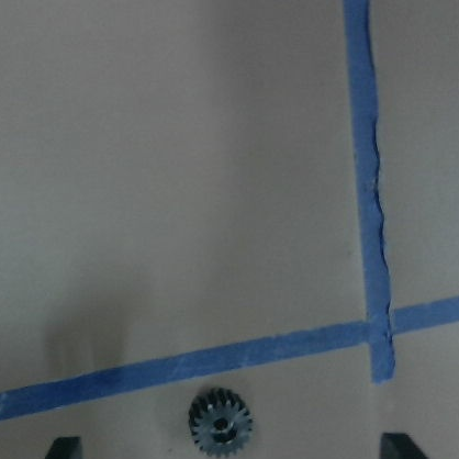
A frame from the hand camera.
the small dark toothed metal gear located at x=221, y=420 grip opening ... 2.2 centimetres
